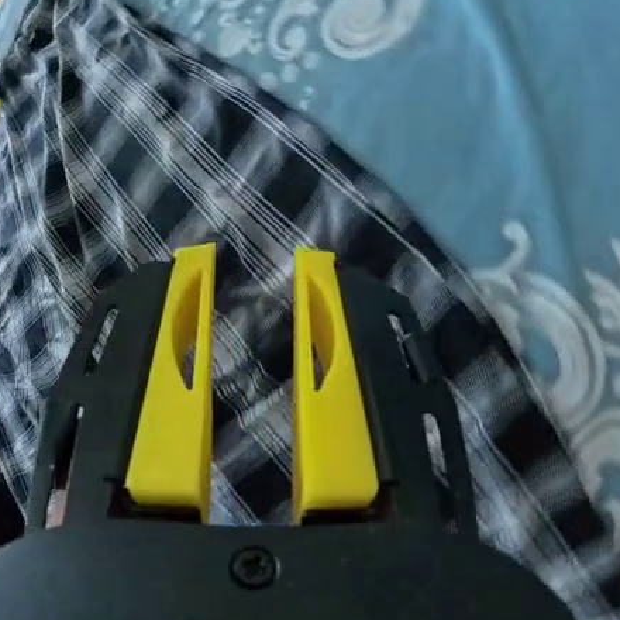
the surface at x=299, y=9 → the surface at x=572, y=374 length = 27.0 cm
the surface at x=430, y=81 distance from viewpoint = 19.2 cm
distance between the surface at x=166, y=461 and the surface at x=512, y=50 = 24.2 cm
measured distance the surface at x=402, y=251 to the surface at x=290, y=159 = 8.5 cm
estimated depth of the surface at x=512, y=50 = 17.4 cm
